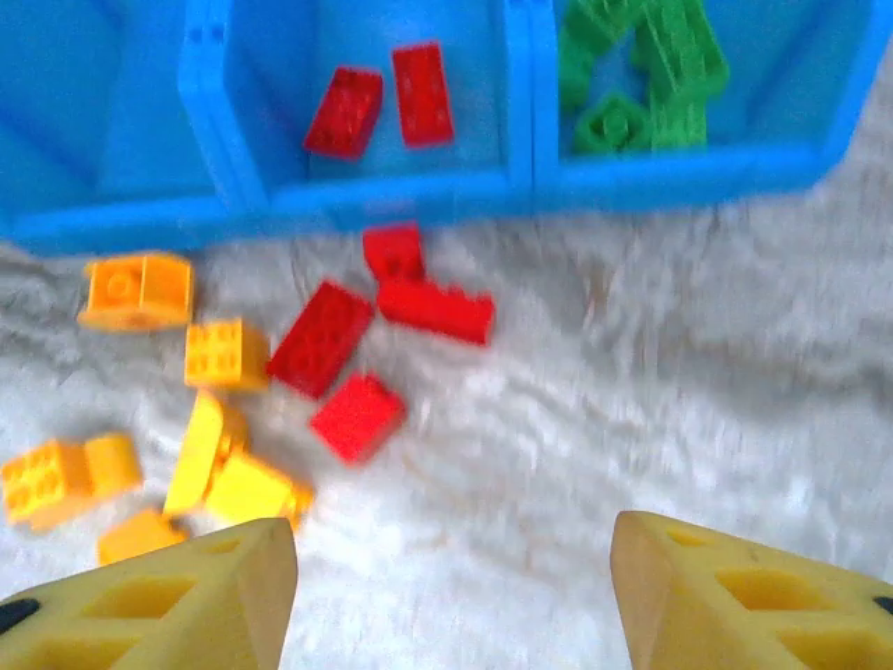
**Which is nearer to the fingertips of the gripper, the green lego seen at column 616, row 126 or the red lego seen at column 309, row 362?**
Looks like the red lego.

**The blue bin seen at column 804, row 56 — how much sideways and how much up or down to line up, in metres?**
Slide 0.178 meters to the right and 0.083 meters up.

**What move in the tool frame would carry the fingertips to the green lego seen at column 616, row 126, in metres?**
In the end effector's own frame, reaching the green lego seen at column 616, row 126 takes a move of 0.093 meters to the right, 0.049 meters up and 0.252 meters forward.

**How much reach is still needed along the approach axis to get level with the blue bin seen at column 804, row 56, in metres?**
0.234 meters or so.

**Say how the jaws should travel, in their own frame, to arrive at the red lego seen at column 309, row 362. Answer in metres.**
The fingertips will meet the red lego seen at column 309, row 362 after a gripper-frame move of 0.078 meters to the left, 0.071 meters down and 0.199 meters forward.

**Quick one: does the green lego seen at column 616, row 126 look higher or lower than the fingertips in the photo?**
The green lego seen at column 616, row 126 is higher in the photo.

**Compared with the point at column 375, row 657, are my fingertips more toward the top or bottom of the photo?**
The fingertips are nearer the top of the photo than the point at column 375, row 657.

